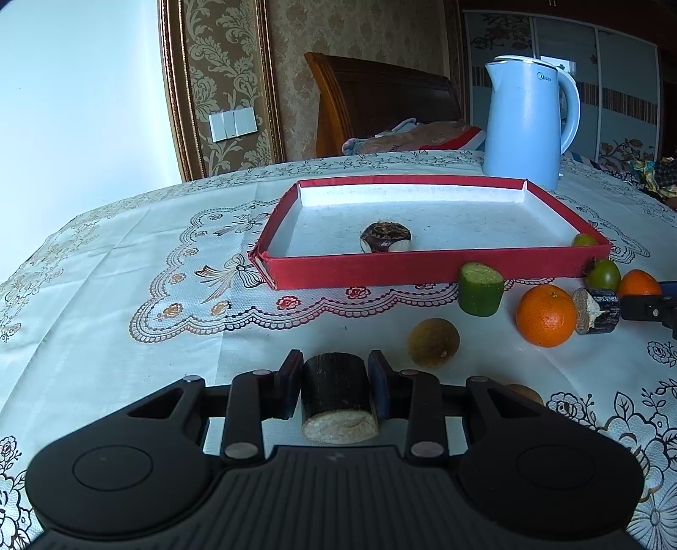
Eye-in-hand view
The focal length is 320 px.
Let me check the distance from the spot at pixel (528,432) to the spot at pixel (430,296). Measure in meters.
roughly 0.175 m

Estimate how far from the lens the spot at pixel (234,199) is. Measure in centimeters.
roughly 46.4 cm

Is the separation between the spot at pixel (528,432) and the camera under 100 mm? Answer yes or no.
yes

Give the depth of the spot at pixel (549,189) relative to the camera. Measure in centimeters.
roughly 44.8 cm

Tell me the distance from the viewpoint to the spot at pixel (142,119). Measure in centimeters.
roughly 68.4 cm

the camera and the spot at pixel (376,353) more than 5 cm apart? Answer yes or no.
yes

